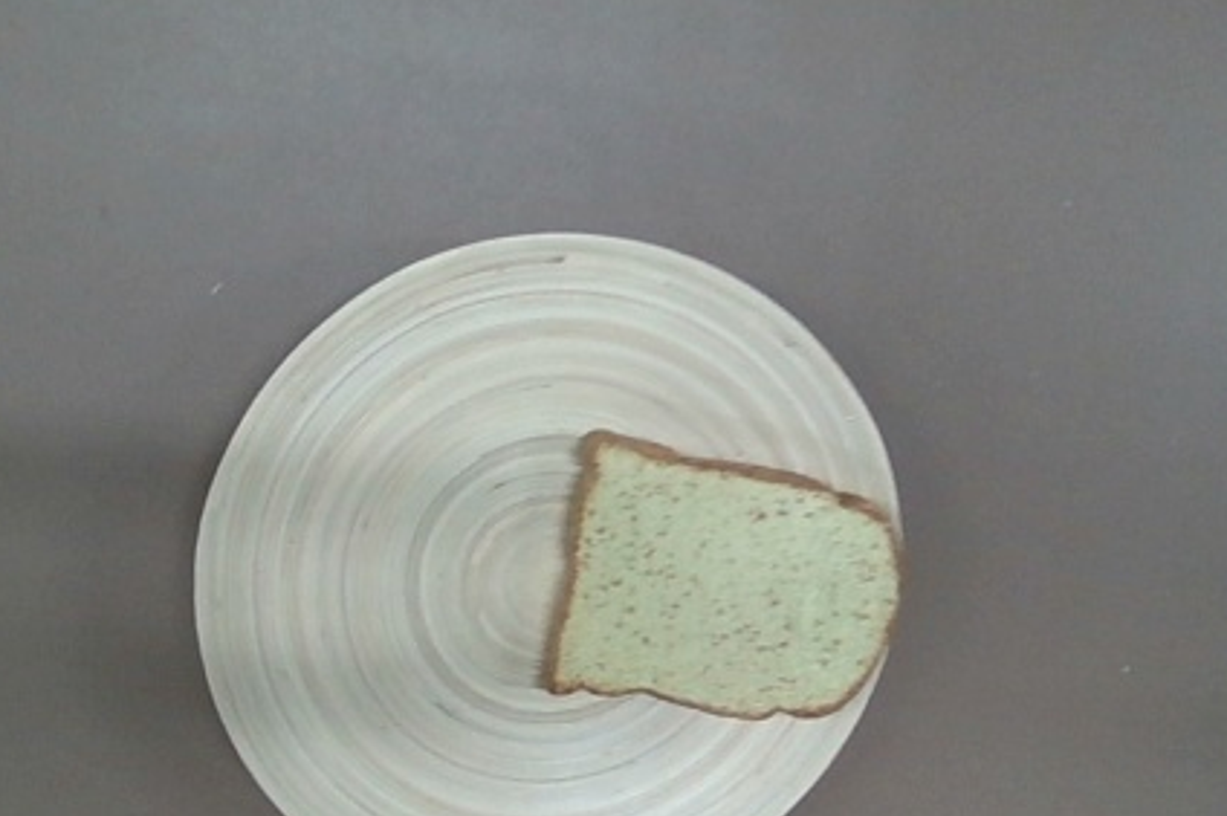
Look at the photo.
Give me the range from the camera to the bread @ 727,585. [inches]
approximately 18.7 in
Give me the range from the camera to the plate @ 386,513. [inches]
approximately 18.6 in
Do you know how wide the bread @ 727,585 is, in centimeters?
approximately 13.9 cm
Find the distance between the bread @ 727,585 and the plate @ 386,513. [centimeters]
approximately 14.7 cm
